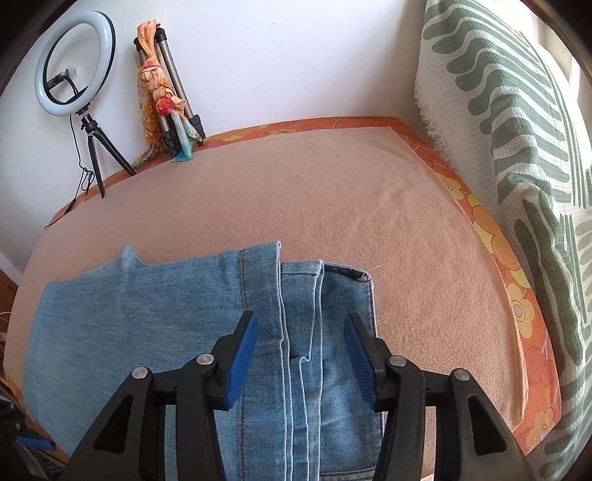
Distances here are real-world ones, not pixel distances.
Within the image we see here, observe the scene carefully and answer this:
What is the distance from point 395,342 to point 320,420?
0.088 metres

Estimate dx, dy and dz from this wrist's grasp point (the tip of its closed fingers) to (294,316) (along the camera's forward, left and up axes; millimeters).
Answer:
(10, 2, -3)

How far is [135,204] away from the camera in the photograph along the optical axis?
326mm

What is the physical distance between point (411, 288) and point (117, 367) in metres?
0.277

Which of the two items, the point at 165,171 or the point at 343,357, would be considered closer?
the point at 343,357

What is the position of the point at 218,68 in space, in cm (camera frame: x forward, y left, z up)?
(32.7, 15.8, 37.6)

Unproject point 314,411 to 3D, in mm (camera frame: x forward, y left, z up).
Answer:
(113, -11, -96)

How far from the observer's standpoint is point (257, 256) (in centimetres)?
15.7

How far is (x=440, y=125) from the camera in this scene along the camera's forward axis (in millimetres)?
312

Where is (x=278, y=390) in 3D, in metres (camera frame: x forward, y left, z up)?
(0.116, 0.011, -0.080)

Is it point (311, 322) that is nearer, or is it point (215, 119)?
point (311, 322)

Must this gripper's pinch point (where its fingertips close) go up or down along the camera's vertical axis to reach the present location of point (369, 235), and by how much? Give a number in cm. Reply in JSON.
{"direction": "up", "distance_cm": 5.5}

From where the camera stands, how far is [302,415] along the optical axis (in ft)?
0.360

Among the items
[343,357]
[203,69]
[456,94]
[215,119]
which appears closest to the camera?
[343,357]

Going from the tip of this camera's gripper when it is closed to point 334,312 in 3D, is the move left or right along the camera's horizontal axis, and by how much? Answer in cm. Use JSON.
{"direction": "right", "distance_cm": 2.4}

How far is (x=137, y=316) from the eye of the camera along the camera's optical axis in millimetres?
163

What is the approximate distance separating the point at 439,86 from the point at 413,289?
40.0cm

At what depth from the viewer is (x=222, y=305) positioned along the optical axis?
151mm

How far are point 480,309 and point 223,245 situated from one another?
0.915ft

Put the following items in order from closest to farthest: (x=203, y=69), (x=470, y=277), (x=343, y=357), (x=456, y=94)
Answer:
1. (x=343, y=357)
2. (x=470, y=277)
3. (x=456, y=94)
4. (x=203, y=69)

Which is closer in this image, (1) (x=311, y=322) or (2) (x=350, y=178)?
(1) (x=311, y=322)

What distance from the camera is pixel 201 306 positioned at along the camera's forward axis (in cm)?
15.5

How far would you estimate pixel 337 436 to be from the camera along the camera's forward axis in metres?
0.105

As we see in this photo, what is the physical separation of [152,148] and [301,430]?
0.574 meters

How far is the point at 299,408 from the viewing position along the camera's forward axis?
0.369 ft

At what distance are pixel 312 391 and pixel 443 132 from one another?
451 mm

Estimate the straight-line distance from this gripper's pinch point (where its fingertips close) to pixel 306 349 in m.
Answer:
0.023
